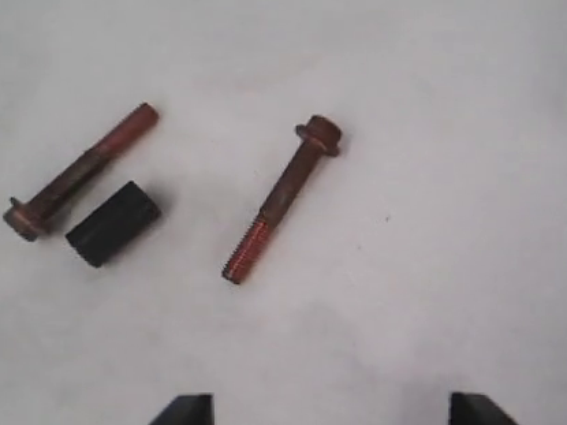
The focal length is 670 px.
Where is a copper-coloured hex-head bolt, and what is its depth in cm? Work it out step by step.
Location: (29, 217)
Edge pixels: (12, 228), (156, 123)
Size in pixels = sqrt((156 - 12)^2 + (228 - 123)^2) = 178 px
Actual size ≈ 6.9 cm
Distance from the camera = focal length * actual size / size in pixels = 670 * 6.9 / 178 = 26.0 cm
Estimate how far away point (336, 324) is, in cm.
24.8
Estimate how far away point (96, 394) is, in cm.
25.0
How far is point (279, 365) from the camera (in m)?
0.246
